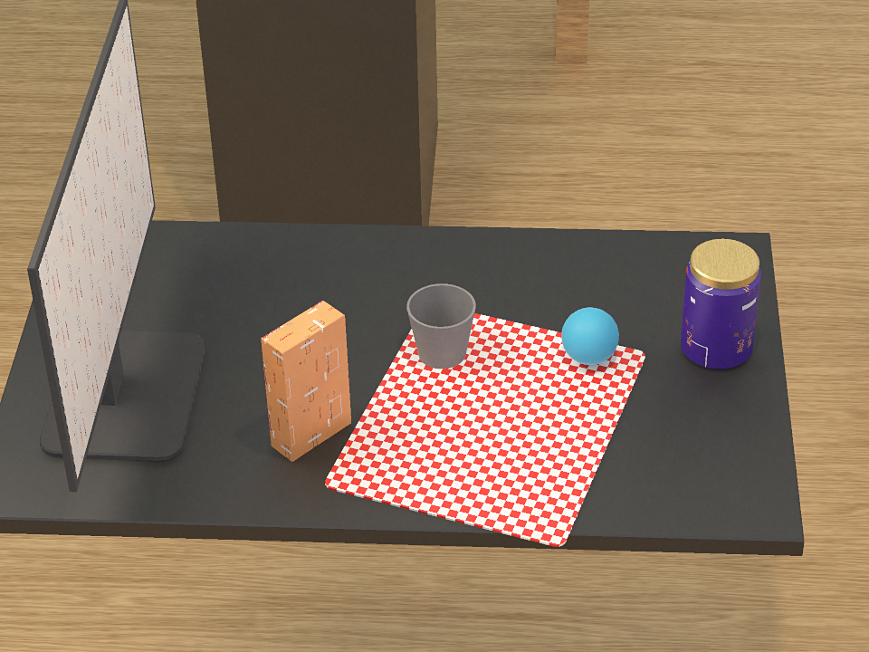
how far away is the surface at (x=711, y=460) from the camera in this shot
236cm
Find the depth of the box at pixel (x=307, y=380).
232cm
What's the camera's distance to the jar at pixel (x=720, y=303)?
240cm
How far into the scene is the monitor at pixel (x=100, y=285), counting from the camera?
229cm
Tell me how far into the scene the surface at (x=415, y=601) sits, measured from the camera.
333cm
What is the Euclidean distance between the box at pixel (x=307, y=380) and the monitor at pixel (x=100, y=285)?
26cm
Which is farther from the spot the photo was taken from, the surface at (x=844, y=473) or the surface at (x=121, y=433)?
the surface at (x=844, y=473)
